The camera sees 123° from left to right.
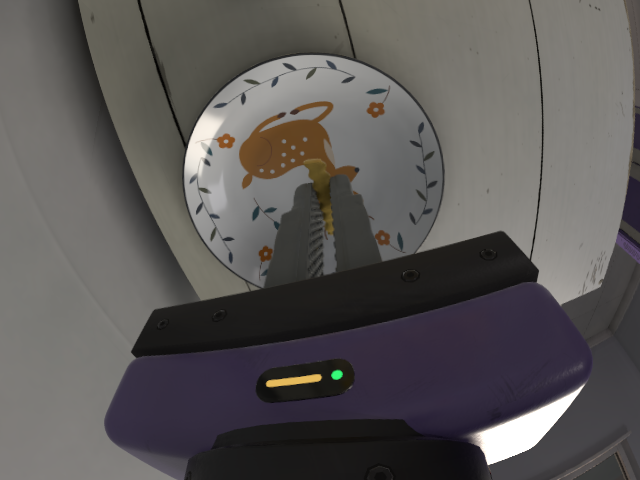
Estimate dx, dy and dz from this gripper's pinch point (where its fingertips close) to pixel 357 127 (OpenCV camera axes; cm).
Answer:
(2.5, -5.9, 3.2)

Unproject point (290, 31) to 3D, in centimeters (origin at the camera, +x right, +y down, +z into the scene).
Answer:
(-2.2, -15.6, 18.4)

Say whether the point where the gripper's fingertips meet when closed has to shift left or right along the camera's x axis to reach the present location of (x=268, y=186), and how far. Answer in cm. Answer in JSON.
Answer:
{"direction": "left", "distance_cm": 4.6}

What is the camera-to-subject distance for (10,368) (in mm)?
117

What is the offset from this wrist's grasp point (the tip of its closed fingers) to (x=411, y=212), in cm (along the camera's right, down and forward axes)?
(7.2, 0.4, 5.5)

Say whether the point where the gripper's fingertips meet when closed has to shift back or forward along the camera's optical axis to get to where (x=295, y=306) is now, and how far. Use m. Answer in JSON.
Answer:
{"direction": "back", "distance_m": 0.113}

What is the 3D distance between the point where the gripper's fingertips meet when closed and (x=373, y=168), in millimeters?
71

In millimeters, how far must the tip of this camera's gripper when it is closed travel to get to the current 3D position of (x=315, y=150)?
61

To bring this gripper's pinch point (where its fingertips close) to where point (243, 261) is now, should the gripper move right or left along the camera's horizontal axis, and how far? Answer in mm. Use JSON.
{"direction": "left", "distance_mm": 71}

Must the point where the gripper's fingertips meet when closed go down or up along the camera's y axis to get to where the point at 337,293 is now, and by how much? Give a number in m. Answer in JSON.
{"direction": "down", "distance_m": 0.040}

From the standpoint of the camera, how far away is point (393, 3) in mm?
171

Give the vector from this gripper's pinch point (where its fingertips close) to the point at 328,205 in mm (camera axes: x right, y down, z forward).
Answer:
(1, 6, -5)

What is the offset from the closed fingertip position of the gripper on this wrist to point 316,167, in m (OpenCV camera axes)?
(-0.006, -0.014, -0.018)

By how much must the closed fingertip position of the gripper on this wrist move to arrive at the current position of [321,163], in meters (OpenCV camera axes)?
(-0.003, -0.017, -0.018)

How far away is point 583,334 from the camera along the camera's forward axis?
1712mm

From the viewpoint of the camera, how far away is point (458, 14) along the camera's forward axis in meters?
0.171

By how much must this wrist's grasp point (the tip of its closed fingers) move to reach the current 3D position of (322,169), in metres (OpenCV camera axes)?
(-0.002, -0.013, -0.017)

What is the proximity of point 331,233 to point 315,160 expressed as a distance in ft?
0.157
